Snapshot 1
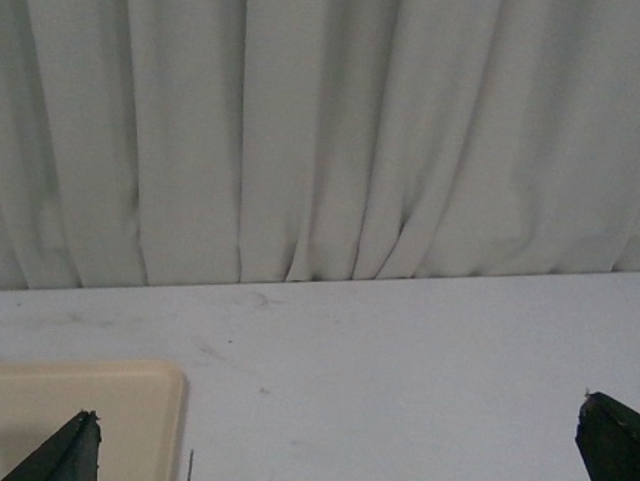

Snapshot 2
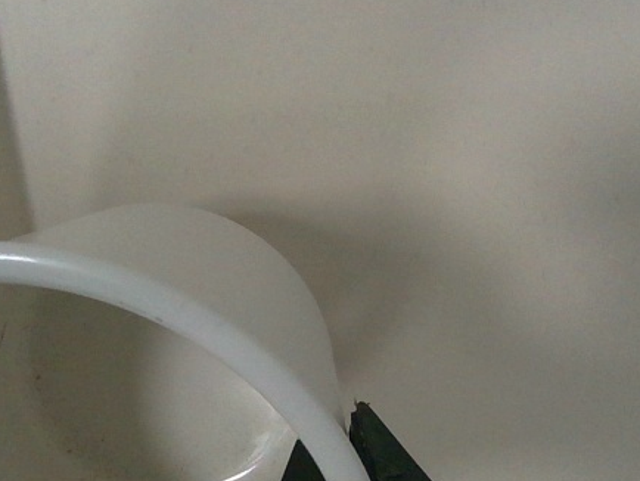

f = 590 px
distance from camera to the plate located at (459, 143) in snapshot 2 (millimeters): 187
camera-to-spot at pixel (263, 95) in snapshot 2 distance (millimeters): 177
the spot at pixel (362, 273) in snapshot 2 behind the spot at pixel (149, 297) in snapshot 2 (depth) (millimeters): 122
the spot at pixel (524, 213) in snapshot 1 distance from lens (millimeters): 634
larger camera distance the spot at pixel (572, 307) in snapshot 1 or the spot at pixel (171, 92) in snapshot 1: spot at pixel (572, 307) in snapshot 1
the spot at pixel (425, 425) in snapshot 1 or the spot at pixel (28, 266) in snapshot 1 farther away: spot at pixel (28, 266) in snapshot 1
